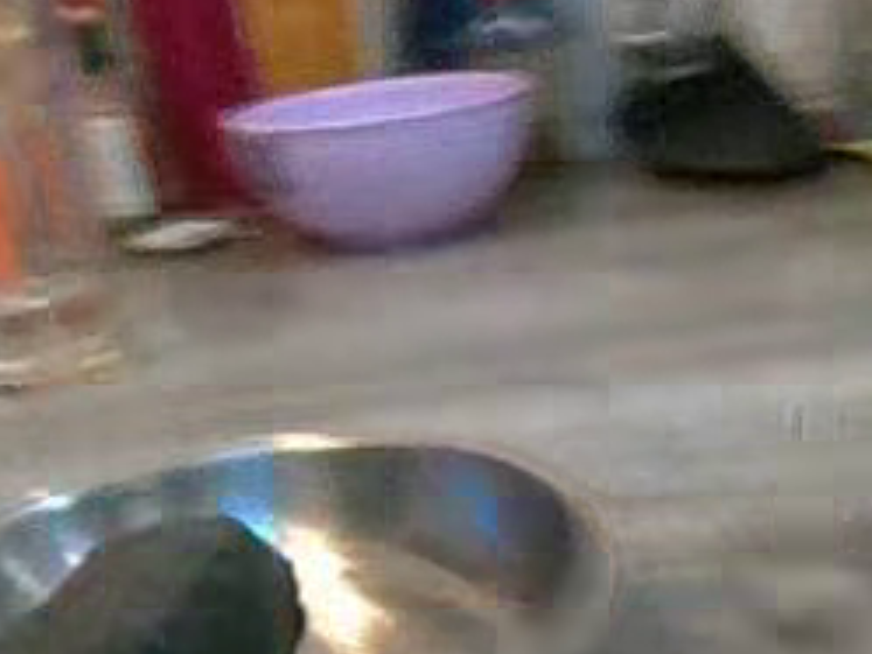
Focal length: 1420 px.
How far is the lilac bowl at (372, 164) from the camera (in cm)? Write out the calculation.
Actual span ≈ 12.7 cm
Endpoints: (253, 185), (526, 139)
Span in pixels = √((526 − 253)² + (185 − 139)²) = 277 px
Distance from the camera = focal length × actual span ÷ span in pixels = 1420 × 12.7 ÷ 277 = 65.1 cm
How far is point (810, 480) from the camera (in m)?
0.36
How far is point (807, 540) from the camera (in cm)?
32.7
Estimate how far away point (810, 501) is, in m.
0.35
